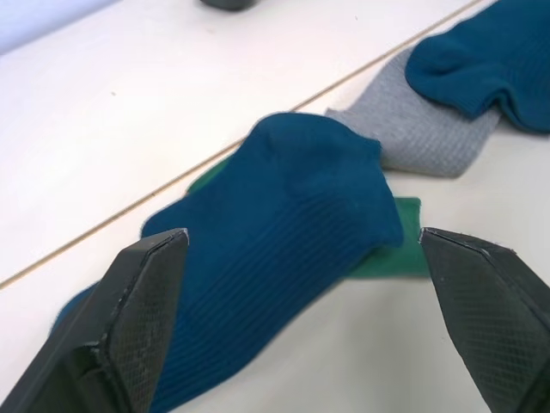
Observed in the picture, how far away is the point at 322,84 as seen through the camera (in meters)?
0.267

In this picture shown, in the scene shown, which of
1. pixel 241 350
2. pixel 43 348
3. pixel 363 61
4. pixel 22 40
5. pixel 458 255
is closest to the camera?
pixel 43 348

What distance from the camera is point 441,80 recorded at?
20.7 centimetres

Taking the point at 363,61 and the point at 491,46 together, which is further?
the point at 363,61

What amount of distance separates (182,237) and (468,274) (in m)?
0.073

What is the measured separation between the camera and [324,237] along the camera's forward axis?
14.6 cm

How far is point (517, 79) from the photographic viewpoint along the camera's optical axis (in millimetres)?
202

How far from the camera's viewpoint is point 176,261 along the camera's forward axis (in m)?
0.090

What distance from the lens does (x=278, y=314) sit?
0.146 m

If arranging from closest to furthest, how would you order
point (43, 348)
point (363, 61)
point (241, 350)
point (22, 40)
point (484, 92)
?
point (43, 348), point (241, 350), point (484, 92), point (363, 61), point (22, 40)

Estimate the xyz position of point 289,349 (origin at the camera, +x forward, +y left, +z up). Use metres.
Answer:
(0.143, -0.006, -0.062)

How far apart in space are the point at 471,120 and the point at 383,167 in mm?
55

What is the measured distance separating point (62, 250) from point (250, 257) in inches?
6.11

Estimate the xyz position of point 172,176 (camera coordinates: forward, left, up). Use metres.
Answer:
(0.245, 0.073, 0.020)

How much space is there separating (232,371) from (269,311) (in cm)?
2.9

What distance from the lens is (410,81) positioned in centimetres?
22.1

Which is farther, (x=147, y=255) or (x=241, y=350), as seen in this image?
(x=241, y=350)

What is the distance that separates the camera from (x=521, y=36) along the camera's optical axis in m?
0.218

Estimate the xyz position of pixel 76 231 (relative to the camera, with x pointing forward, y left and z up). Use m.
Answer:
(0.235, 0.138, -0.019)

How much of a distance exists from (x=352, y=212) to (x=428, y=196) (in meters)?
0.063

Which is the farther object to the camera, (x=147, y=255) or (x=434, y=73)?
(x=434, y=73)

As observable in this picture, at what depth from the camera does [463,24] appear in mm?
236

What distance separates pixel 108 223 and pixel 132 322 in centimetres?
19.0
